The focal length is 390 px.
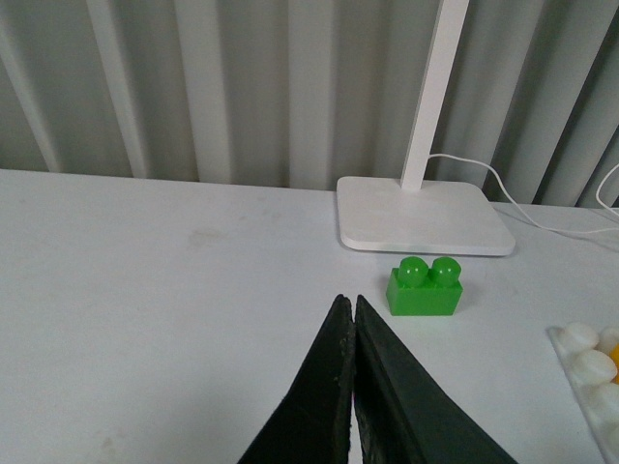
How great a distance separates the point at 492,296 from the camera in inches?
16.49

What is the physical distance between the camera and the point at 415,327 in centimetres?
37.6

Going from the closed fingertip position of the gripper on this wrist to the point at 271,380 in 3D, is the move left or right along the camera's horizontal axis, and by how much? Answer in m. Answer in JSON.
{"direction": "left", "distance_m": 0.042}

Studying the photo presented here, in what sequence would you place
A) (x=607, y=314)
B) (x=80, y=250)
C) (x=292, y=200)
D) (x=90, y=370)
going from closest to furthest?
(x=90, y=370) → (x=607, y=314) → (x=80, y=250) → (x=292, y=200)

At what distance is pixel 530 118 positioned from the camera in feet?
1.843

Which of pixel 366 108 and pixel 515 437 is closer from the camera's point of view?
pixel 515 437

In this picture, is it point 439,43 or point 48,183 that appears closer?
point 439,43

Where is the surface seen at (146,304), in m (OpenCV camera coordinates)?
(-0.167, 0.068, 0.394)

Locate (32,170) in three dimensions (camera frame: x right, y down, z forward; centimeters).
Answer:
(-46.7, -11.3, 64.5)

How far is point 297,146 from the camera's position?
1.977 ft

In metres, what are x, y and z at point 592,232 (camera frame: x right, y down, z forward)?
(0.396, -0.007, 0.534)

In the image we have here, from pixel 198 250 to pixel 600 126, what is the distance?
1.865 feet

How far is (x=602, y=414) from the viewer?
0.304m

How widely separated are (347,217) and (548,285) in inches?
9.71

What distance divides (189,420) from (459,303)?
28.5 cm

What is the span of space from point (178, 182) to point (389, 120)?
1.132 ft

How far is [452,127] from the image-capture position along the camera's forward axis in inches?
23.02

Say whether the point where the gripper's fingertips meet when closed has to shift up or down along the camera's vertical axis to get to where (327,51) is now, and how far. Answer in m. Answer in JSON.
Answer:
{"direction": "up", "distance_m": 0.263}

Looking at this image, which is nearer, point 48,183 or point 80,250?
point 80,250

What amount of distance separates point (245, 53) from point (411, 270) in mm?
390

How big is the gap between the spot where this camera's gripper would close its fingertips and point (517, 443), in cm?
27.4

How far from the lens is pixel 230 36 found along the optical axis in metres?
0.521

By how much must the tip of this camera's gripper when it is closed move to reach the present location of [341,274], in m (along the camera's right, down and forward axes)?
(0.027, 0.023, 0.339)

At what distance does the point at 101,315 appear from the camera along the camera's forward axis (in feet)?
1.240

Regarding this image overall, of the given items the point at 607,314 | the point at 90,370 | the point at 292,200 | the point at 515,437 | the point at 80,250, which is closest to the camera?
the point at 515,437

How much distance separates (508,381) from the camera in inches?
13.06

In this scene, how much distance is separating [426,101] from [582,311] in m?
0.298
